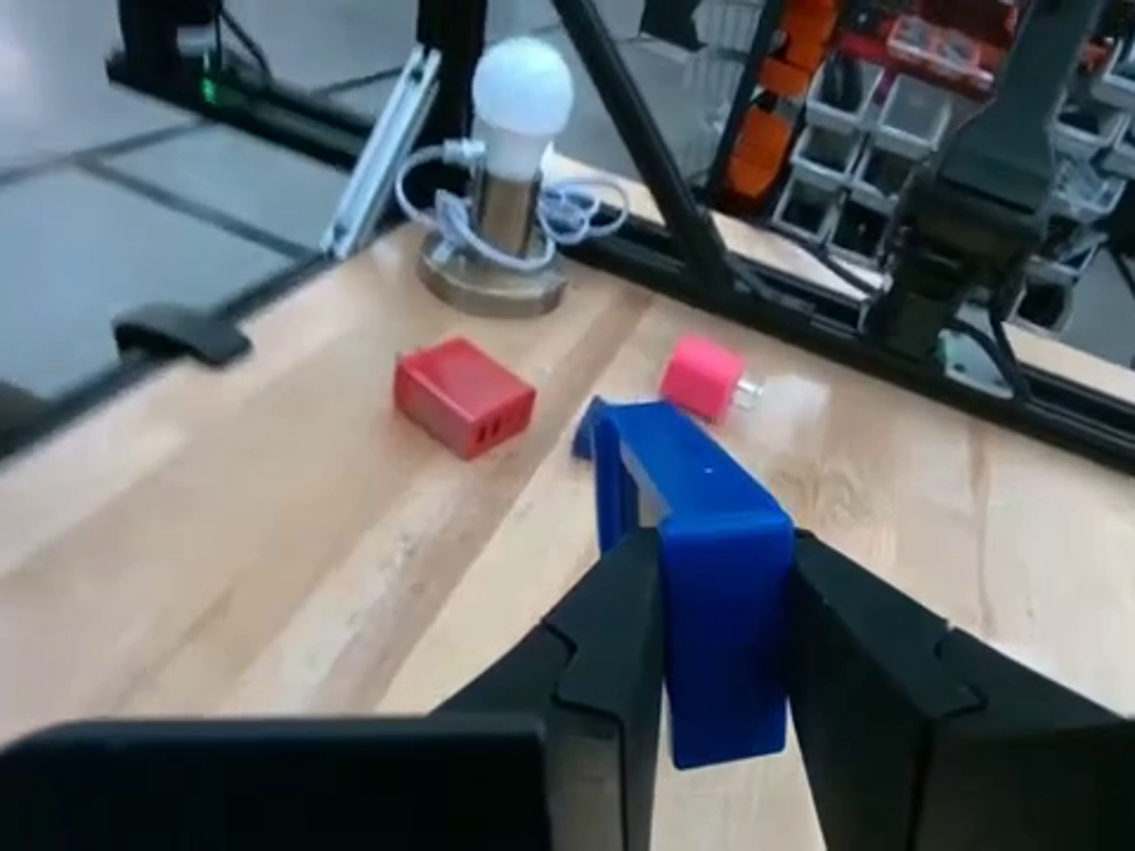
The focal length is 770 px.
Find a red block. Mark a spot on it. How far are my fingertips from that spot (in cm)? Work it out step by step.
Where the fingertips would meet: at (716, 559), depth ≈ 10.9 cm
Red block: at (457, 391), depth ≈ 37.1 cm
Ahead = object depth − fingertip depth = 37.1 − 10.9 = 26.2 cm
Right of the fingertips ≈ -10.0 cm
Down from the fingertips ≈ -3.7 cm
Distance = √(ahead² + right² + down²) = √(26.2² + (-10.0)² + (-3.7)²) = 28.3 cm
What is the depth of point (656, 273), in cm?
54.7
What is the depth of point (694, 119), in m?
2.712
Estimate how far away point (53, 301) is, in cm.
164.3
